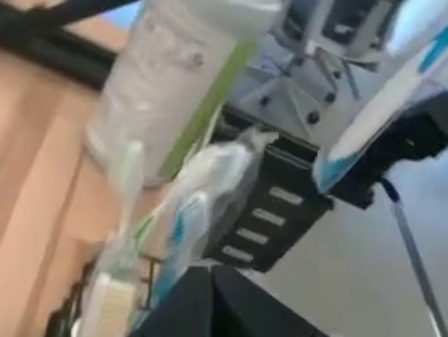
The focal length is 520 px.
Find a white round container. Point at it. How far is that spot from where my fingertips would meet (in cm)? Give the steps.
Where the fingertips would meet: pixel (214, 285), depth ≈ 11.0 cm
White round container: pixel (211, 8), depth ≈ 40.8 cm
Forward = object depth - fingertip depth = 40.8 - 11.0 = 29.8 cm
Right of the fingertips ≈ 2.6 cm
Down from the fingertips ≈ -16.4 cm
Straight-line distance = √(forward² + right² + down²) = √(29.8² + 2.6² + (-16.4)²) = 34.1 cm
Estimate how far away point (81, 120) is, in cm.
57.2
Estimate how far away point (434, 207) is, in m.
2.87
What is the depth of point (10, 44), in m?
0.59
